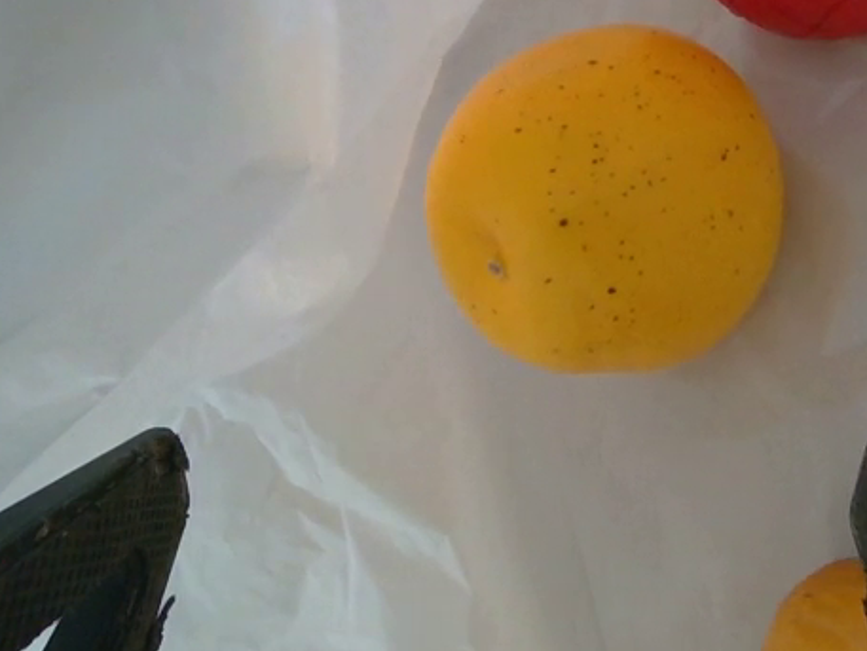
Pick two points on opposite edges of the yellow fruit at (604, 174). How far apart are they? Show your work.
Physical size ≈ 7.3 cm
Opposite edges: (600, 30), (611, 371)
Apparent size = √((611 − 600)² + (371 − 30)²) = 341 px
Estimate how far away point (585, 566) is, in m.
0.201
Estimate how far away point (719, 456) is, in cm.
17.9
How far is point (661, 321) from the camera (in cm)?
15.2
